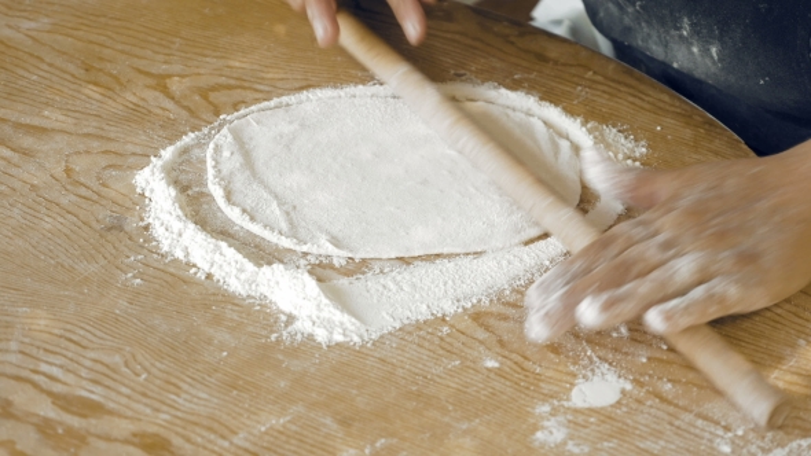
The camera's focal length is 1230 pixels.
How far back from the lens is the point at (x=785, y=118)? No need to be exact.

1.07 m

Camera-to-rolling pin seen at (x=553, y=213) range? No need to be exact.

0.90 m

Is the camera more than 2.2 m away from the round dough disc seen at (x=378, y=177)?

no

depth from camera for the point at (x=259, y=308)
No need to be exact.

0.86 m

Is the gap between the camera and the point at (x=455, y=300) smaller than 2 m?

yes

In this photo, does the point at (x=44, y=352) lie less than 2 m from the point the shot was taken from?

yes

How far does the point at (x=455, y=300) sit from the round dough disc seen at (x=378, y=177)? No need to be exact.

0.14 m

